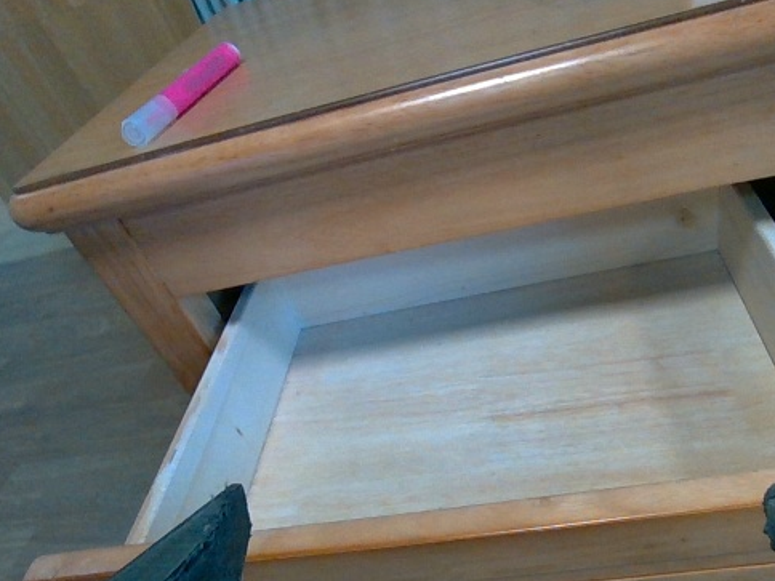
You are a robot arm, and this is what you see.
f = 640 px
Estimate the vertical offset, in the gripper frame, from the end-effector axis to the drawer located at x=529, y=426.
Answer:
Down by 6 in
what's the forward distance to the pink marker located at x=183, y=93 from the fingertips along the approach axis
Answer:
Roughly 13 in
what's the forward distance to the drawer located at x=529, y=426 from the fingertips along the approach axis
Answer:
Roughly 10 in
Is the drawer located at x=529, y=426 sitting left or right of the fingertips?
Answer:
Right
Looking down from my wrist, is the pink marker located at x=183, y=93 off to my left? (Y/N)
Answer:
Y
